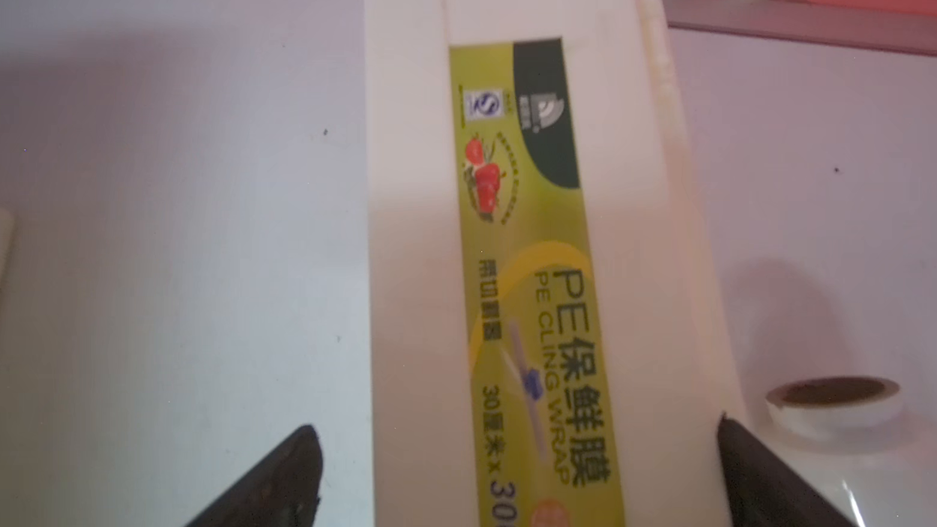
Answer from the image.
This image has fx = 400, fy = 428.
1. Is the separation between the yellow-green label strip at pixel (523, 293) and the tool tip below 1.5 centimetres? Return a boolean.
False
